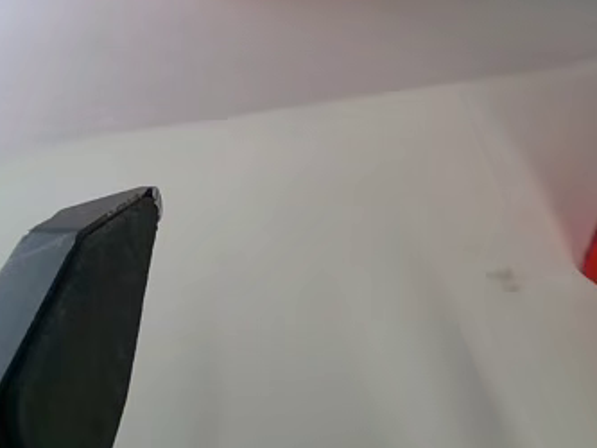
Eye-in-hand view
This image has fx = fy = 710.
Seen from the camera, the spot at pixel <522, 327> lies at a depth of twenty-one centimetres.
Between the spot at pixel <398, 370> and the spot at pixel <56, 389>, the one lying at greater depth is the spot at pixel <398, 370>.
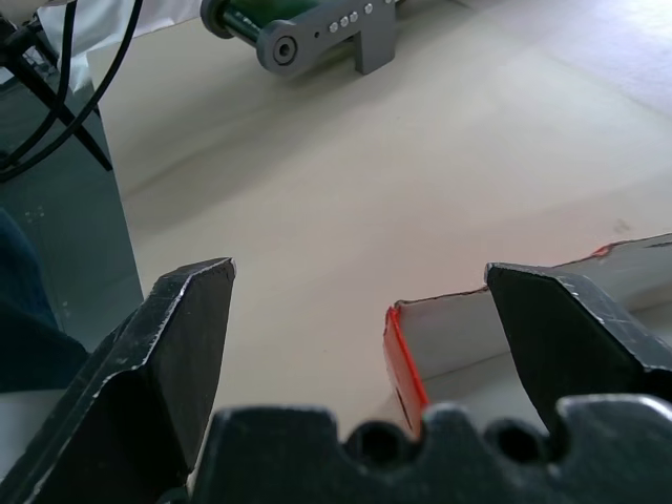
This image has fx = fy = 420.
Seen from the camera, the spot at pixel <618, 130> lies at a depth of twenty-eight centimetres.
Between the spot at pixel <322, 82> and the spot at pixel <416, 165>, the one lying at greater depth is the spot at pixel <322, 82>.
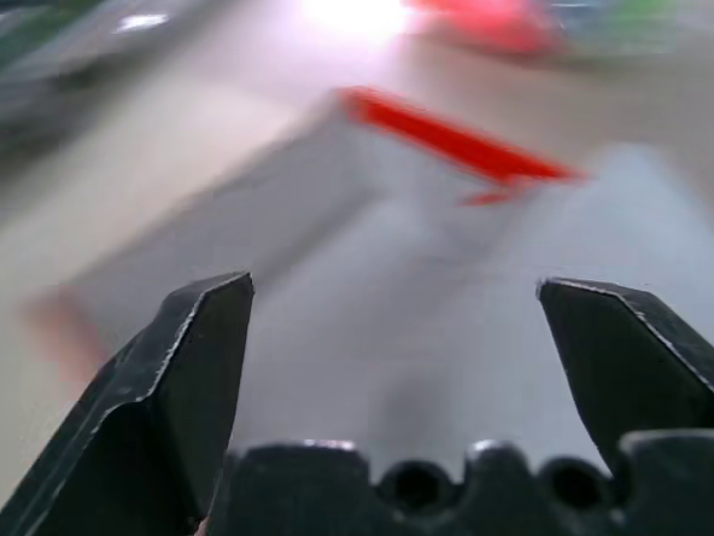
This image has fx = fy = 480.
Seen from the camera, the spot at pixel <684, 371> lies at a depth of six centimetres.
Between the spot at pixel <713, 408> and the spot at pixel <557, 341>, the one lying at greater depth is the spot at pixel <557, 341>.
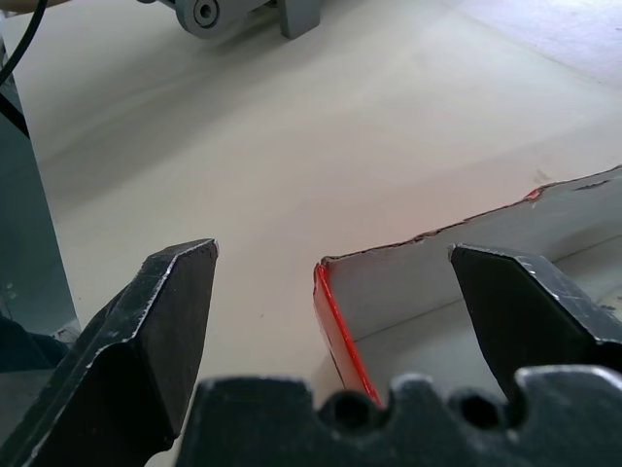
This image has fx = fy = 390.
Seen from the camera, the spot at pixel <264, 107> lies at a depth of twenty-eight centimetres.
Between the spot at pixel <553, 352> and the spot at pixel <176, 169>, the one lying at greater depth is the spot at pixel <176, 169>.
